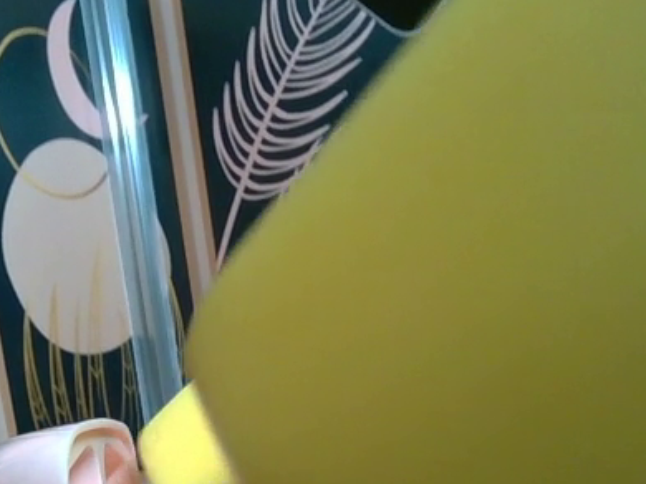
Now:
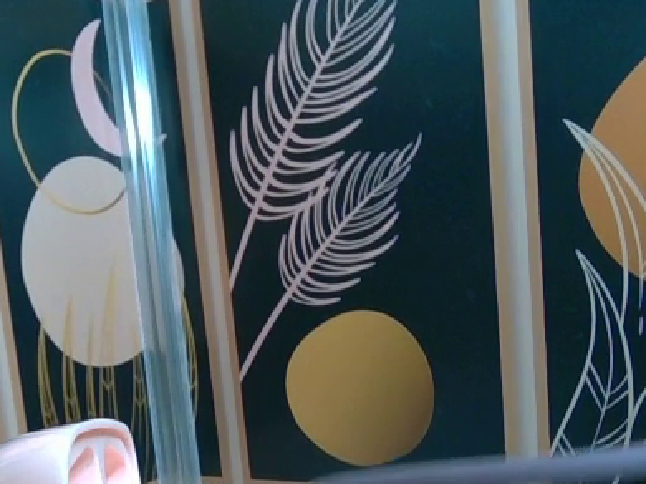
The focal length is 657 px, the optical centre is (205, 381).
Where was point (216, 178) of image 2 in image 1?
[200, 157]
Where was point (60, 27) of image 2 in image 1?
[34, 4]
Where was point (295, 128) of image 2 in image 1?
[279, 103]
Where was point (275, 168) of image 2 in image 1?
[260, 145]
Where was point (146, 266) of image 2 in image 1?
[131, 250]
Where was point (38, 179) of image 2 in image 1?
[17, 163]
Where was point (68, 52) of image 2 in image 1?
[44, 31]
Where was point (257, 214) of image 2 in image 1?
[243, 193]
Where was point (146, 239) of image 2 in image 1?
[130, 222]
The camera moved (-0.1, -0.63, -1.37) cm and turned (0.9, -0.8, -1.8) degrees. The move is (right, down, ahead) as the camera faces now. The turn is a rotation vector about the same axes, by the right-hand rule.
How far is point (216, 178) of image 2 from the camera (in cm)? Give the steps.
Same point in image 1: (200, 157)
Lens distortion: small
Without the rotation = (200, 157) rotated by (-0.9, 0.8, 1.8) degrees = (216, 169)
Parallax in y = 169 - 178 = -9 px, too small to triangulate
Estimated depth ≈ 80.4 cm
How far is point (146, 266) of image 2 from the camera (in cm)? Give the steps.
Same point in image 1: (131, 250)
Lens distortion: small
Without the rotation = (131, 250) rotated by (-0.9, 0.8, 1.8) degrees = (144, 259)
Parallax in y = 259 - 266 = -7 px, too small to triangulate
Estimated depth ≈ 85.0 cm
